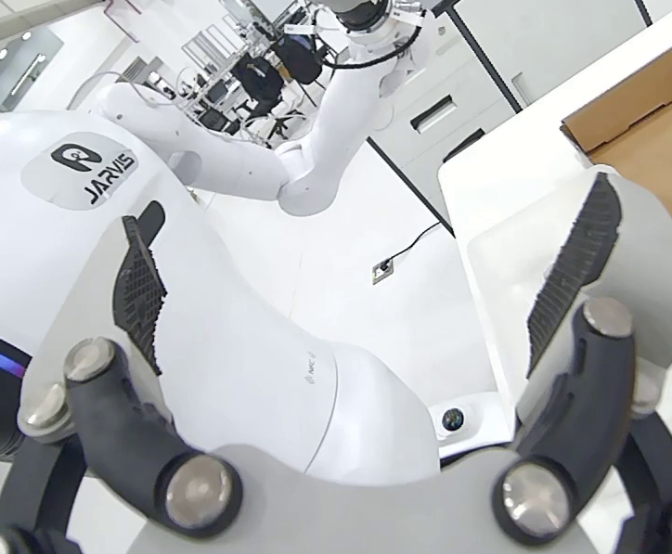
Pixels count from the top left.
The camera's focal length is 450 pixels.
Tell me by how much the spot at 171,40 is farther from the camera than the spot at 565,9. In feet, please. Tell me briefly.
About 15.8 ft further away.
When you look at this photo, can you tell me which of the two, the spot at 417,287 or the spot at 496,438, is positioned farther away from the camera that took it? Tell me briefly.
the spot at 417,287
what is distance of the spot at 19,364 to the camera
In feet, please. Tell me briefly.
1.0 ft.
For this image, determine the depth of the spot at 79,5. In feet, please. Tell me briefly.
17.2 ft.
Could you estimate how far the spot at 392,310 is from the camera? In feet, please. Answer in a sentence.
That's 7.0 ft.
